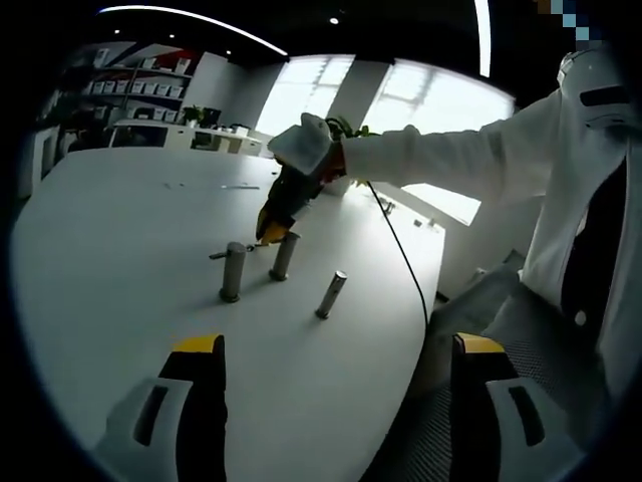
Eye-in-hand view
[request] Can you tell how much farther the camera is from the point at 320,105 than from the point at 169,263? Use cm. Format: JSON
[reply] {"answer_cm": 264.4}
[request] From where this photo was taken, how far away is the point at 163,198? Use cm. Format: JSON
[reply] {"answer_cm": 31.9}
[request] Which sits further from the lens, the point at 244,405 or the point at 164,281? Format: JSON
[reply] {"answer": "point at 164,281"}
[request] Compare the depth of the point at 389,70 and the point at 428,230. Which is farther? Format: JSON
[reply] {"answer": "point at 389,70"}
